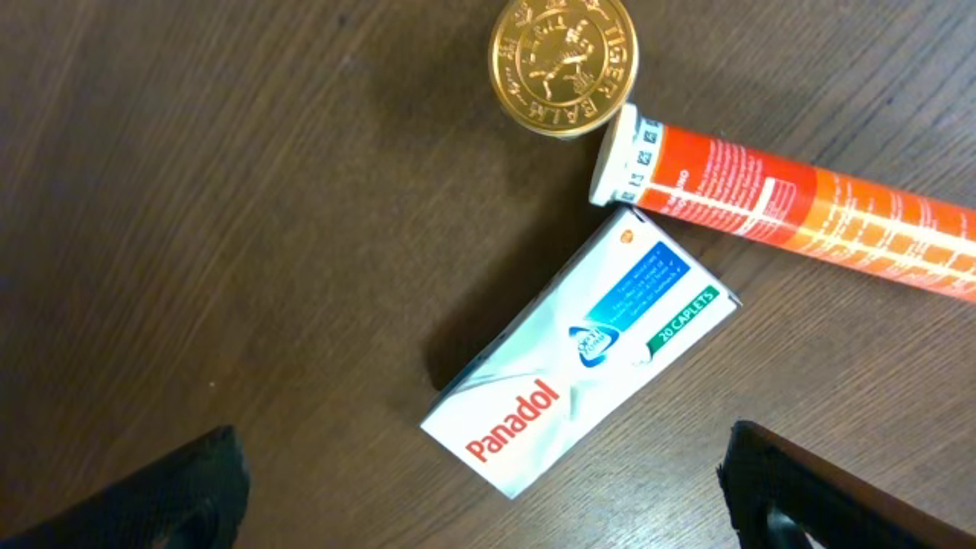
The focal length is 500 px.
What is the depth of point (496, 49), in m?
0.138
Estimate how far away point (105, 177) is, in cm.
23.6
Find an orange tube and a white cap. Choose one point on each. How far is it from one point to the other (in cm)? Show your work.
Orange tube: at (828, 215), depth ≈ 15.1 cm
White cap: at (607, 182), depth ≈ 15.9 cm
Gap in the image plane ≈ 6.8 cm
Depth gap = 15.9 - 15.1 = 0.8 cm
Straight-line distance = sqrt(gap in the image plane^2 + depth gap^2) = sqrt(6.8^2 + 0.8^2) = 6.8 cm
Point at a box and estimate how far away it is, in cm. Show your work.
Position in the image: (632, 302)
Edges: (525, 310), (620, 402)
Span in pixels = sqrt((620 - 525)^2 + (402 - 310)^2) = 132 px
Actual span ≈ 5.0 cm
Depth = focal length * actual span / span in pixels = 500 * 5.0 / 132 = 18.9 cm
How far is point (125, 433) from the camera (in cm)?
28.8
